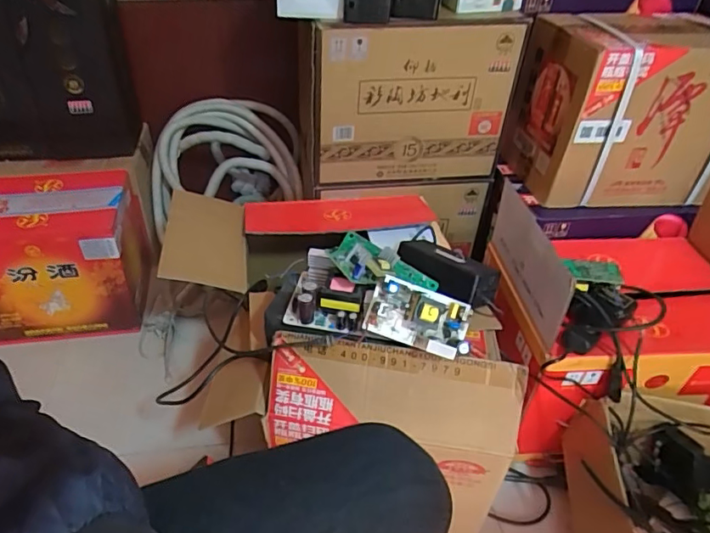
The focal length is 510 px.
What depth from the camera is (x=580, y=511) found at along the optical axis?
856 millimetres

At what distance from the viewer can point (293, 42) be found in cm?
95.2

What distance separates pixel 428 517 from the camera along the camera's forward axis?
14.61 inches

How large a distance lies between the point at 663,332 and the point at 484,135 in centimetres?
47.5

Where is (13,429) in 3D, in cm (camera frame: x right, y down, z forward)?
(-18.4, 8.8, 25.9)

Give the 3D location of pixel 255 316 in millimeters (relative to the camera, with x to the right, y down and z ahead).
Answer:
(-156, 77, 780)

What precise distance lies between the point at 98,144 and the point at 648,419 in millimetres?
1182

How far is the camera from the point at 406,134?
3.343ft

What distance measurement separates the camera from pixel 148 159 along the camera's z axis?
1253 millimetres

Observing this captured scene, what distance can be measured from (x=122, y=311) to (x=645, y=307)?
99.6cm

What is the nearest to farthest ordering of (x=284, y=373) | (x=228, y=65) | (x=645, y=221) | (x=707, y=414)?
1. (x=284, y=373)
2. (x=707, y=414)
3. (x=645, y=221)
4. (x=228, y=65)

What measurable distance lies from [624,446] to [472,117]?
0.634 metres

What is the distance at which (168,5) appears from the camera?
1091 mm

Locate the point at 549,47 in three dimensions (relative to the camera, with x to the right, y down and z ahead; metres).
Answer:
(0.348, -0.399, 0.968)

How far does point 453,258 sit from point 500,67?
0.407 metres

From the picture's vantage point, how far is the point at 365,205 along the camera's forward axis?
3.610 ft

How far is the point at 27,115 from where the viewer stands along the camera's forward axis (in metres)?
1.030

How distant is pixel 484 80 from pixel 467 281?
434 millimetres

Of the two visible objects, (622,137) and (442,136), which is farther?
(442,136)

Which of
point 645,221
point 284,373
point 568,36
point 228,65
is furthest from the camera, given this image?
point 228,65

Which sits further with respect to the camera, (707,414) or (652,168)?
(652,168)

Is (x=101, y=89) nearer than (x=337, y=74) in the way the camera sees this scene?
No

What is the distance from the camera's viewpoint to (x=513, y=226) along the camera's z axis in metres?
0.899
